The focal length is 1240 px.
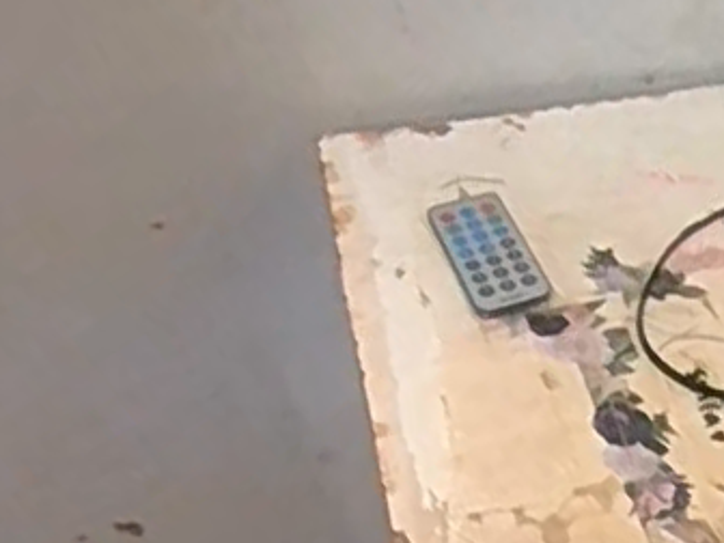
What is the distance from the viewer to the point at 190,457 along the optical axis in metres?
0.881

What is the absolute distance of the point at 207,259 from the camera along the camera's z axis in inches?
30.45

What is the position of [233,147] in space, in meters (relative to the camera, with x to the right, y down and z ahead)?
(-0.069, -0.068, 0.718)

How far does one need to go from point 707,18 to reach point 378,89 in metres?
0.189

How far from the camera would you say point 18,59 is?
2.226 feet

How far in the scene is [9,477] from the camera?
86.8cm

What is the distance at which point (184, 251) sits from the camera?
767mm

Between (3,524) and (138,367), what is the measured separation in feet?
0.522

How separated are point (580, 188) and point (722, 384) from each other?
0.498 feet

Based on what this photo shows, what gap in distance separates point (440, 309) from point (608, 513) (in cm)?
14.3

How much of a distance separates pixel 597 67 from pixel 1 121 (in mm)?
325

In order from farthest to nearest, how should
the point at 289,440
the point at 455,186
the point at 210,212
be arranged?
the point at 289,440
the point at 210,212
the point at 455,186

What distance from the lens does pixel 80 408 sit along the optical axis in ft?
2.776

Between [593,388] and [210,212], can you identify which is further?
[210,212]

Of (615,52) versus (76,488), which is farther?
(76,488)

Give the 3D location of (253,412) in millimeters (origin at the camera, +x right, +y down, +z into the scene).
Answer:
(-72, 97, 864)

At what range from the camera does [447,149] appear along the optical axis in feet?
2.233

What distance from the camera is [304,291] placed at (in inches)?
31.25

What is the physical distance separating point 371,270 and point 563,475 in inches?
6.25

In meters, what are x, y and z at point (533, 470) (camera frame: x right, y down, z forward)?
(0.073, 0.085, 0.519)

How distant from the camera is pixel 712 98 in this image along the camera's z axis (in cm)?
70.5

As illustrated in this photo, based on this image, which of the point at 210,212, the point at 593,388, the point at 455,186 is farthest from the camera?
the point at 210,212
